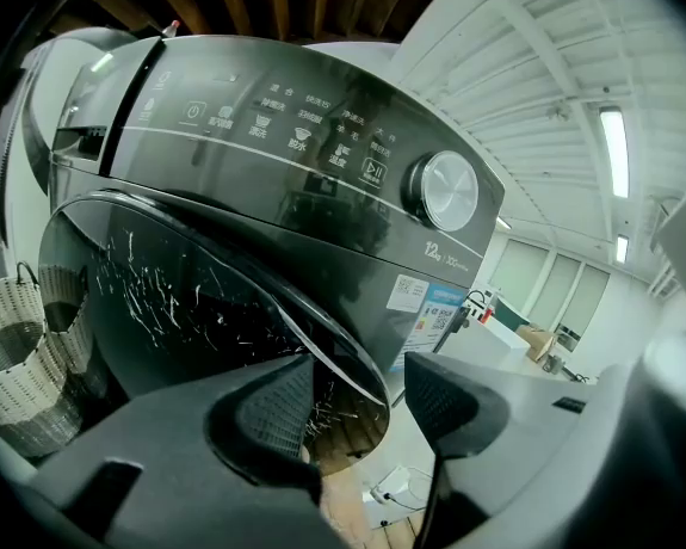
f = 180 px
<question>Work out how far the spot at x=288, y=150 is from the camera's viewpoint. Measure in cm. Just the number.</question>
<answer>10.9</answer>
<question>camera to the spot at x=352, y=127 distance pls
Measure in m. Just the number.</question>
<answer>0.110</answer>
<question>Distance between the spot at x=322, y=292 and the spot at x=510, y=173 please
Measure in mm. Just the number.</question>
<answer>4551</answer>
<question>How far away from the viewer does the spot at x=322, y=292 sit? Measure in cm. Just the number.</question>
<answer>15.3</answer>
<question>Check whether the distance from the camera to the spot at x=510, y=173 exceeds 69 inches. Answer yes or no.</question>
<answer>yes</answer>
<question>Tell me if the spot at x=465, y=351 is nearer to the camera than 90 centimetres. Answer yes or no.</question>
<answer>no</answer>
